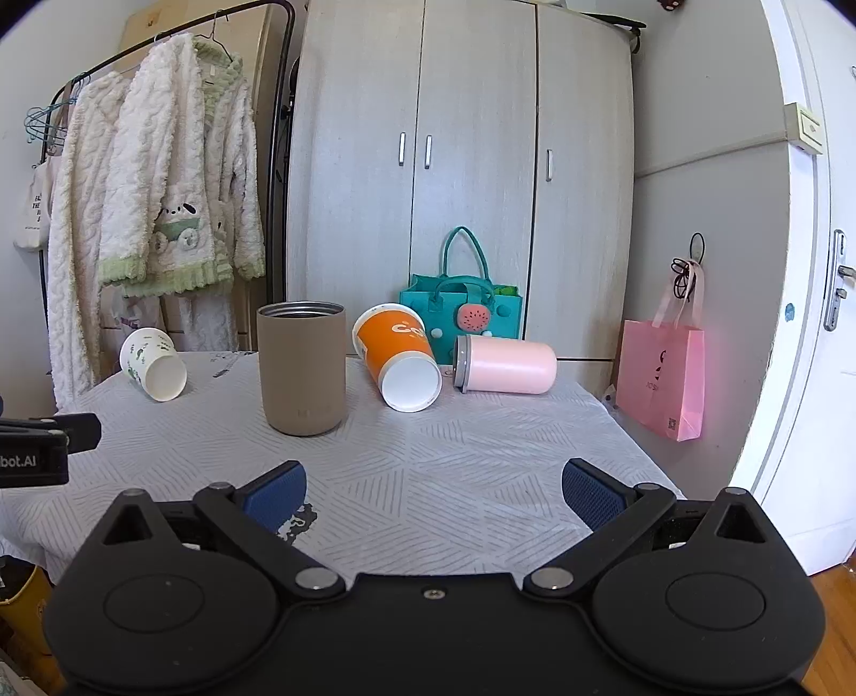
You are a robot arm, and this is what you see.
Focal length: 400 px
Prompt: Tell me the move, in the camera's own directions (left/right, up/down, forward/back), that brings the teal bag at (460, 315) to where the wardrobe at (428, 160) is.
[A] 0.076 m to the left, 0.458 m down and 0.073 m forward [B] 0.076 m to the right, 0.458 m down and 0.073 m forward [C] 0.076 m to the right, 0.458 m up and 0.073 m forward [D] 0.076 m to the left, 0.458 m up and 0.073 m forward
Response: D

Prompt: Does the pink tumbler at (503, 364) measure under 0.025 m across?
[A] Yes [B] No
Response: B

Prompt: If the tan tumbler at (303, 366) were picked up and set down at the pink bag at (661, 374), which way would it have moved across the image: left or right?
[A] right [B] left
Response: A

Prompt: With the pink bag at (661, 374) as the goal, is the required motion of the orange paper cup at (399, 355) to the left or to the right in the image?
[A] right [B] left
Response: A

